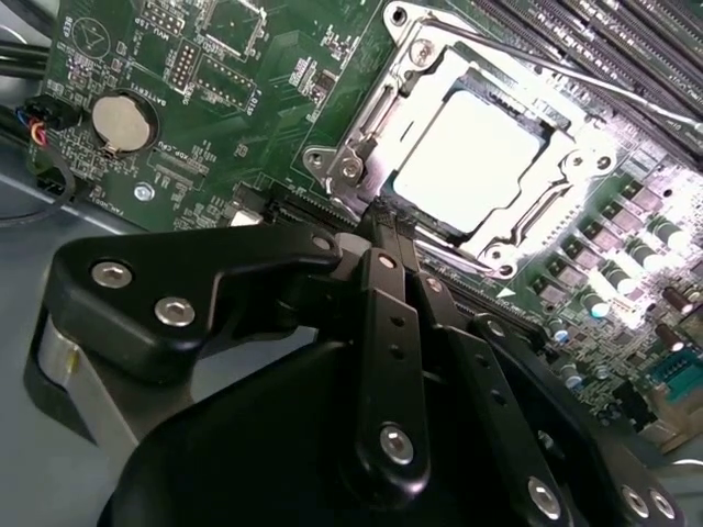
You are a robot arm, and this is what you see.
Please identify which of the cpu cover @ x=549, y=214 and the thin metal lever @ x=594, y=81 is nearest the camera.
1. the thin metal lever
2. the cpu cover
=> 1
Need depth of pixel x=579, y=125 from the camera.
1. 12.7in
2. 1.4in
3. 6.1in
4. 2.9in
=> 3
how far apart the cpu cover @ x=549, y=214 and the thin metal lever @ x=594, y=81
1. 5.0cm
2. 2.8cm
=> 1
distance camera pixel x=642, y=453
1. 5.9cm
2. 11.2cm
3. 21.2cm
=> 3
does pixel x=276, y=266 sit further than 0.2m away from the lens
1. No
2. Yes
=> 1
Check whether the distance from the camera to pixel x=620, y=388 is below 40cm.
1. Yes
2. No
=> 1
